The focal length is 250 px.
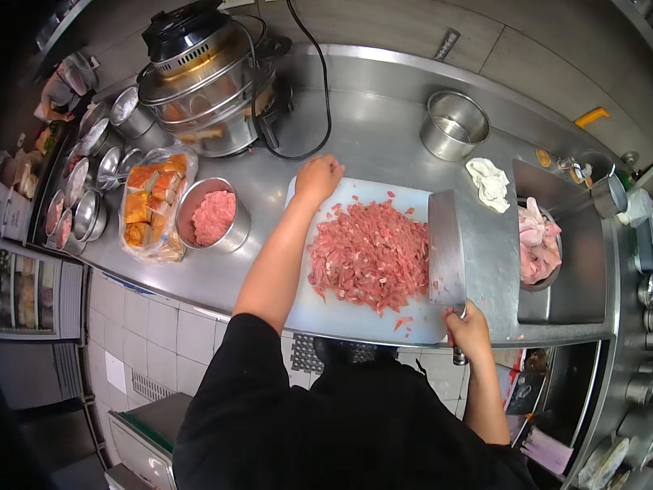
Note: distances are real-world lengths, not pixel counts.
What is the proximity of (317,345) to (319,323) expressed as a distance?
3.001ft

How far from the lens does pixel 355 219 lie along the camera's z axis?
0.53 meters

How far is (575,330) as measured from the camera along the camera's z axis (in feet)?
1.53

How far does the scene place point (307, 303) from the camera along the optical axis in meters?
0.51

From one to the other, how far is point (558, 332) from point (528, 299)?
0.43 metres

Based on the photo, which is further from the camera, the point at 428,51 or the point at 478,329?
the point at 428,51

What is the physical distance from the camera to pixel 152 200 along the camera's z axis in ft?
1.68

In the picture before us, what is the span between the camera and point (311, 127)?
63.8 cm

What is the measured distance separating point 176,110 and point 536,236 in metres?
1.22

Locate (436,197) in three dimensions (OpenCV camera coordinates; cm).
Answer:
(20.3, -9.0, 42.8)

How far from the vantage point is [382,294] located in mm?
486

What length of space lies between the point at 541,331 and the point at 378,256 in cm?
53.7

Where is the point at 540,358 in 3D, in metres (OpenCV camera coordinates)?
(1.184, 0.655, 0.919)

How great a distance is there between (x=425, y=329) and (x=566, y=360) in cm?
154.4

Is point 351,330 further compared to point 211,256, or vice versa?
point 211,256

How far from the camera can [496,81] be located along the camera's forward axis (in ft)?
1.59

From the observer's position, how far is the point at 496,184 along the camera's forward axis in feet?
1.78

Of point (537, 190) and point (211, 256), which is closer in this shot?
point (211, 256)

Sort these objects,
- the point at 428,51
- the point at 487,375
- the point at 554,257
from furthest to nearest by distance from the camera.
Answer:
the point at 554,257 > the point at 428,51 > the point at 487,375

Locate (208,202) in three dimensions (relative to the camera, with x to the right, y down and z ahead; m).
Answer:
(-0.282, -0.099, 0.546)

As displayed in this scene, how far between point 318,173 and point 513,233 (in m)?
0.55

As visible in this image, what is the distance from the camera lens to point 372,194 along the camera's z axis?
1.794 feet

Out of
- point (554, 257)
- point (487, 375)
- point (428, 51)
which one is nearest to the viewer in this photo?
point (487, 375)
